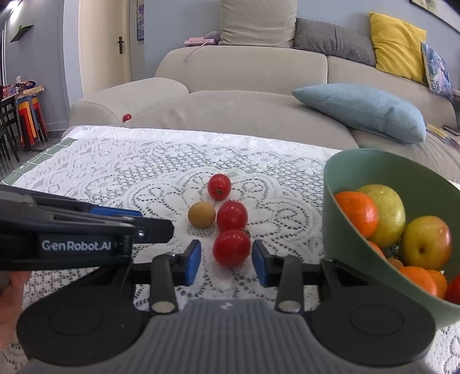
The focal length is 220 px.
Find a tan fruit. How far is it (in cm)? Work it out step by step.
Location: (201, 213)
Edge pixels: (189, 221), (214, 208)
Size in pixels = sqrt((214 - 189)**2 + (221 - 208)**2) = 28 px
Actual size ~ 2.8 cm
Depth = focal length * actual size / size in pixels = 220 * 2.8 / 28 = 22.0 cm
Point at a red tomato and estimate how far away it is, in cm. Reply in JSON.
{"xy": [232, 246], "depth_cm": 15.8}
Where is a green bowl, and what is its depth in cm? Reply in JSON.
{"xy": [344, 169], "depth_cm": 18.3}
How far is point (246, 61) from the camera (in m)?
0.989
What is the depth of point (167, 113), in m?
0.609
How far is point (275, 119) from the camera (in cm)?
54.3
